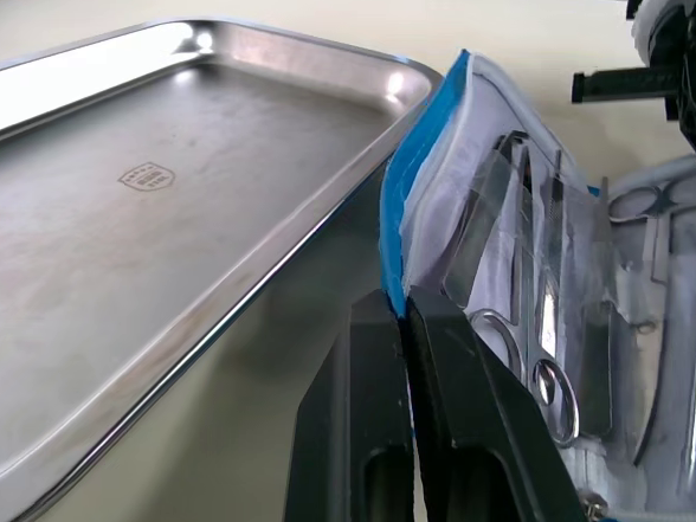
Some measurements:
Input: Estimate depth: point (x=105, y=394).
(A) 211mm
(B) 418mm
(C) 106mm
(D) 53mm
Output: C
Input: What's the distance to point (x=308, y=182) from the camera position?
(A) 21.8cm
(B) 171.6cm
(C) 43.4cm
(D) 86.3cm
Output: A
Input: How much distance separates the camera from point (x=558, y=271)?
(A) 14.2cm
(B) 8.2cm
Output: A
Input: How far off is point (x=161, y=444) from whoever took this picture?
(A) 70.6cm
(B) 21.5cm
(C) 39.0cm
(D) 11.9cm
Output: D
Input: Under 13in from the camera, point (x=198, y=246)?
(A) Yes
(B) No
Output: A
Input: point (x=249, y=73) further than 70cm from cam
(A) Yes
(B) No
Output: B
